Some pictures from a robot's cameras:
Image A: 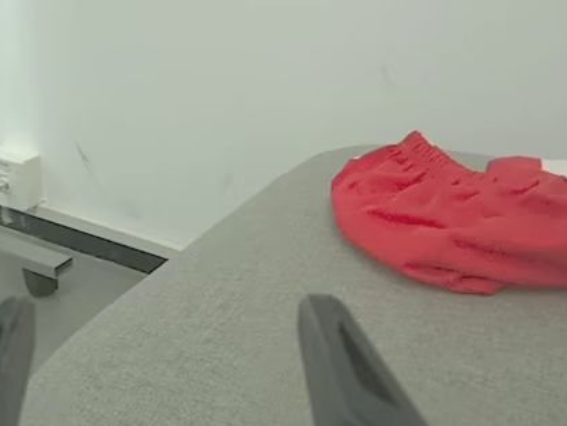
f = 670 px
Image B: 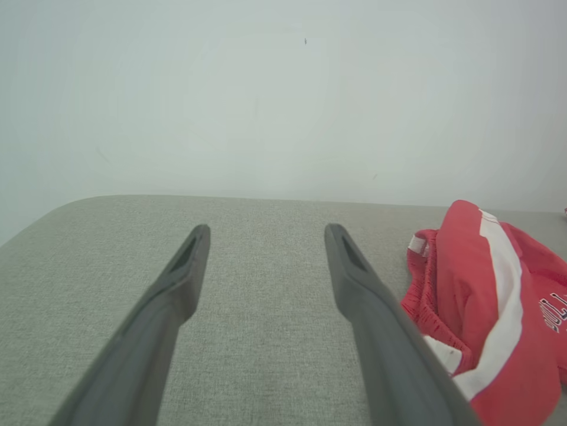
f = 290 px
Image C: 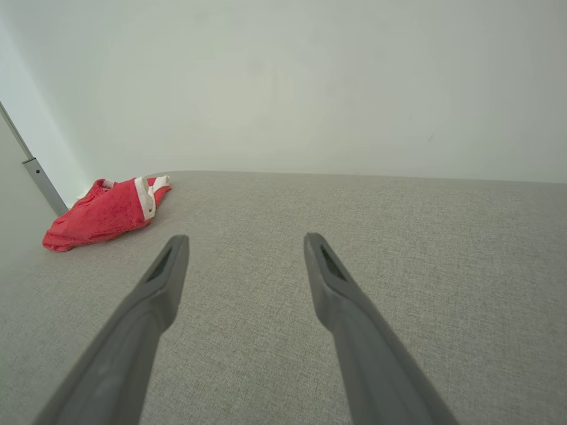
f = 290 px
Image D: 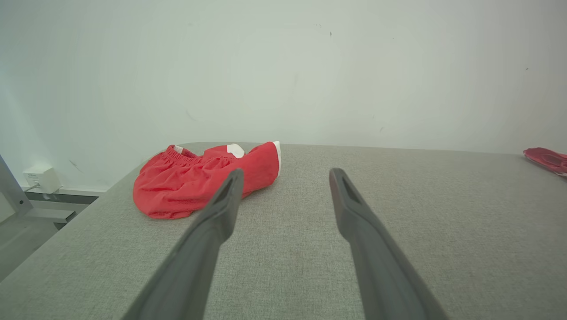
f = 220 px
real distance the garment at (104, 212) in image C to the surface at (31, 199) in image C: 91.1 cm
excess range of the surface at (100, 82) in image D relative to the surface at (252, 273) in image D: 40.1 cm
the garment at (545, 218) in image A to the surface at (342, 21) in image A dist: 48.3 cm
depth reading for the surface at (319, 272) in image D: 21.9 cm
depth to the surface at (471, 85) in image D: 59.1 cm
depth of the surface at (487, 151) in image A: 78.4 cm
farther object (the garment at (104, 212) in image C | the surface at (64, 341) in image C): the garment at (104, 212) in image C
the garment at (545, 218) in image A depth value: 38.4 cm
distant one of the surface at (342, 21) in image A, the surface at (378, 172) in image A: the surface at (342, 21) in image A
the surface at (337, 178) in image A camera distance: 49.6 cm
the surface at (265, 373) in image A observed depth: 31.9 cm
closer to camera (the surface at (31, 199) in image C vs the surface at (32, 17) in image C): the surface at (32, 17) in image C
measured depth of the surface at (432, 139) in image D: 66.1 cm
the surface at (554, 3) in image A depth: 72.2 cm
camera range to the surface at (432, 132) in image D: 65.3 cm
